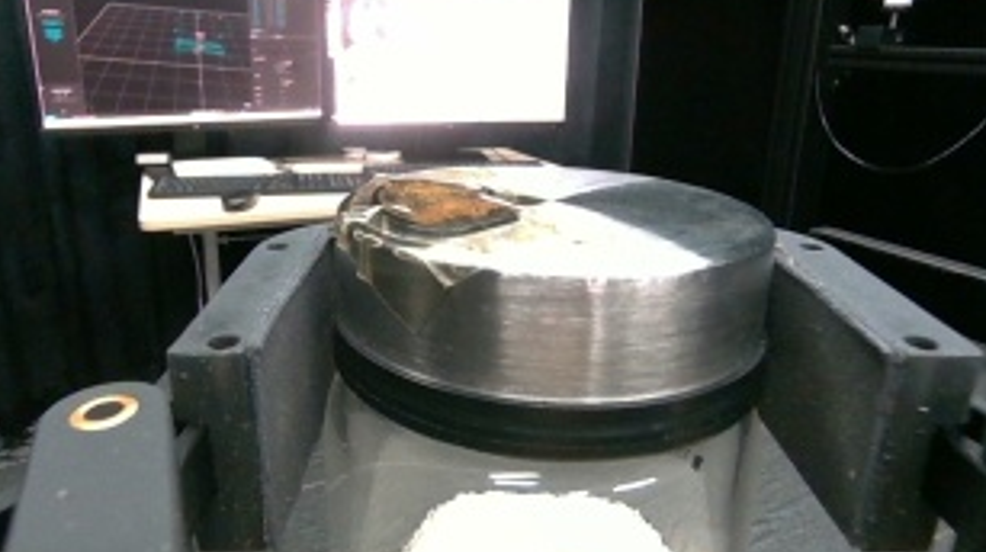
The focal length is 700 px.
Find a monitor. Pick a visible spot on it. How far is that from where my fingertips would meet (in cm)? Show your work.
Where the fingertips would meet: at (525, 281), depth ≈ 11.4 cm
Monitor: at (175, 43), depth ≈ 169.3 cm
Forward = object depth - fingertip depth = 169.3 - 11.4 = 157.9 cm
Right of the fingertips ≈ -71.8 cm
Down from the fingertips ≈ -47.5 cm
Total distance = √(forward² + right² + down²) = √(157.9² + (-71.8)² + (-47.5)²) = 179.8 cm
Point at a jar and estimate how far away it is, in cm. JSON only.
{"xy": [554, 290], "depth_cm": 7.0}
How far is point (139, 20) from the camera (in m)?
1.64
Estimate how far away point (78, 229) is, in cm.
186.5
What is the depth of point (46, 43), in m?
1.55
